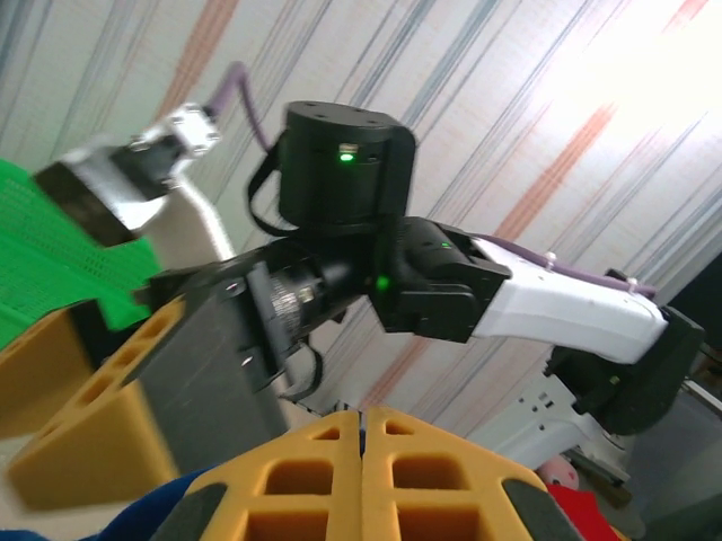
Not the pixel distance, the real one: how far is pixel x=499, y=21 from pixel x=628, y=161? No need to be exact.
28 centimetres
Please tell me the depth of pixel x=628, y=161 as seen from the camera. No need to be exact.
65 centimetres
how far away is pixel x=499, y=21 from the camera in this shot
No need to be exact.
59 centimetres
Depth of pixel x=380, y=446 from the viewer? No need to be exact.
7 centimetres
